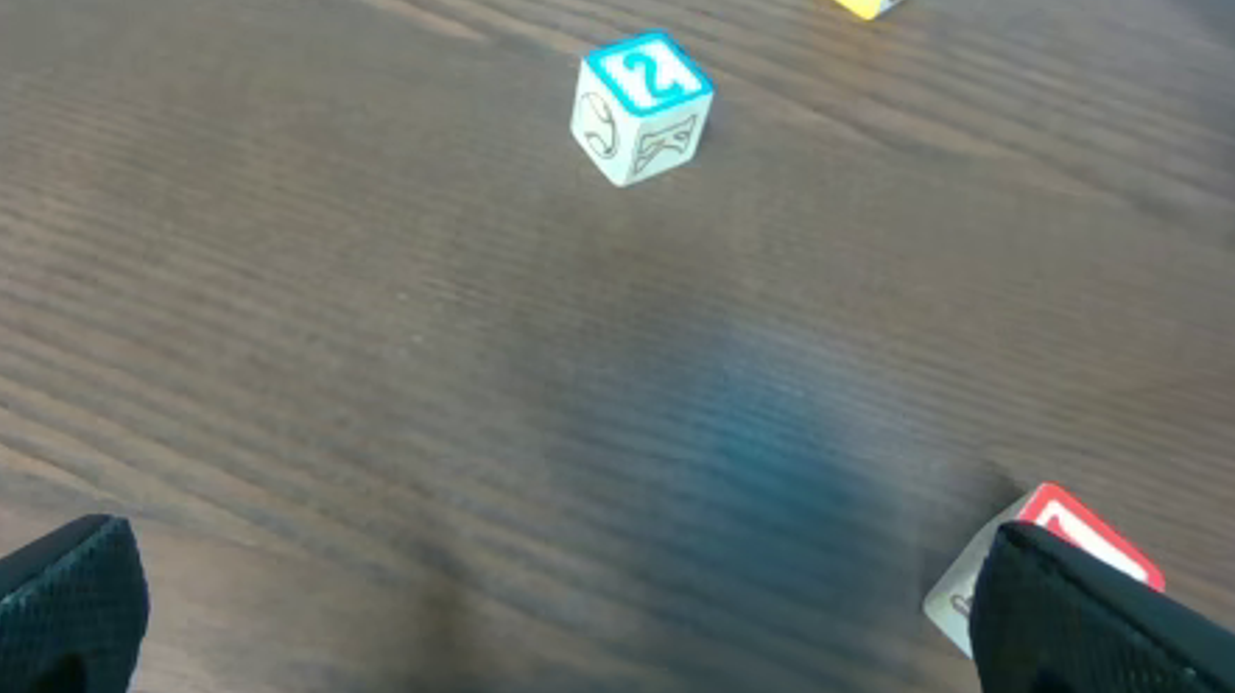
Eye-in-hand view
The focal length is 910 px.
- The pale block seen at 641,88: how wide?
- The pale block seen at 641,88: about 4.3 cm.
- Tell me the distance between the camera and the pale block seen at 641,88.
- The depth is 26.0 cm.
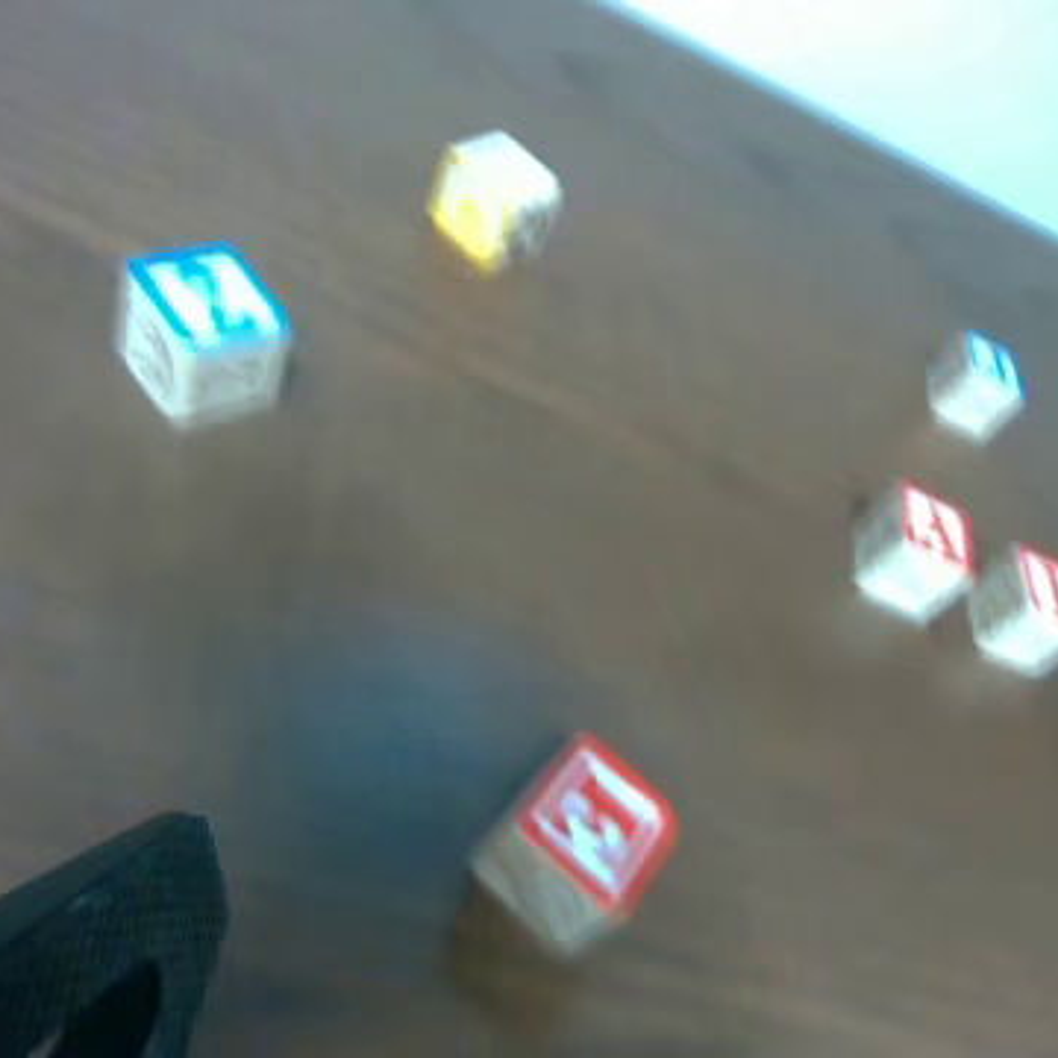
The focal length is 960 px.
- Tell me the distance between the camera and the pale block seen at 204,312.
- The depth is 23.7 cm.
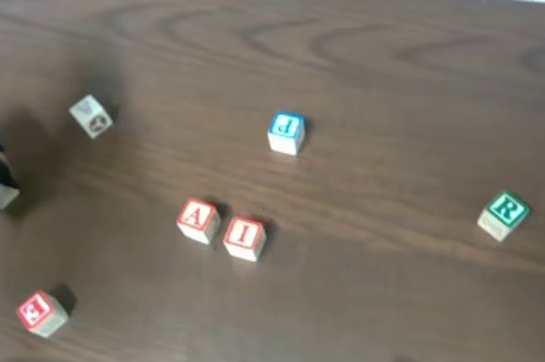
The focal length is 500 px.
- Tell me the distance between the camera and the pale block seen at 246,232.
- The depth is 48.6 cm.
